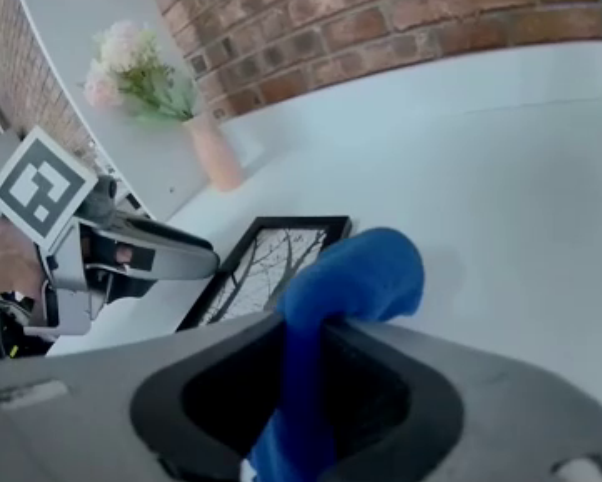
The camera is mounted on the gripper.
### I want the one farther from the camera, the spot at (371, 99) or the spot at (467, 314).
The spot at (371, 99)

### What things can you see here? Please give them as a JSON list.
["blue cloth", "gripper in the foreground", "second gripper", "black and white square marker", "black-framed picture of branches", "pinkish vase", "pale flowers", "white surface", "brick-patterned wall"]

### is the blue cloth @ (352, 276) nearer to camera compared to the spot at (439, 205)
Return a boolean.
True

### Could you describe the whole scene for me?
In the foreground, a grey and black gripper is holding a piece of blue cloth above a white surface. Behind it are a black-framed picture of bare tree branches and a pinkish vase of pale flowers, with a brick-patterned wall at the back. On the left is another gripper with a black and white square marker on it.

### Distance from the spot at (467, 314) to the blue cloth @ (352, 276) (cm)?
9.1 cm

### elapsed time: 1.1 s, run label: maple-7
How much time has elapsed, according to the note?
The elapsed time is 1.1 s.

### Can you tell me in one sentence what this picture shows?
A gripper holds a blue cloth over a white surface, with a black-framed picture, a vase of flowers and another gripper nearby.

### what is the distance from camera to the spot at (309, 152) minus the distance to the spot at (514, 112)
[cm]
14.3 cm

